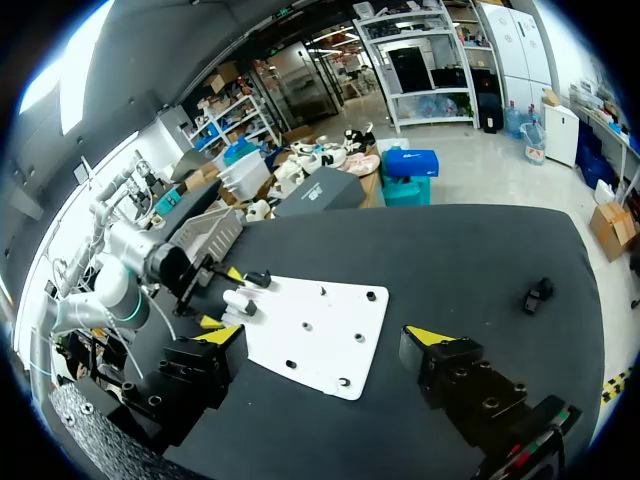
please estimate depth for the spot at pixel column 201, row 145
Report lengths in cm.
374.5

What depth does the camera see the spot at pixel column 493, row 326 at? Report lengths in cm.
18.6

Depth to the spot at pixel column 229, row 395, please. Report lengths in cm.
26.2

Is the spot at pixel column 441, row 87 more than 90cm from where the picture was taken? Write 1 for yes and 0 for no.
1

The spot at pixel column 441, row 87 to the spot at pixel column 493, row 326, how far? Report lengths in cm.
297.7

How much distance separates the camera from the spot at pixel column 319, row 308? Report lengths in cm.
30.5

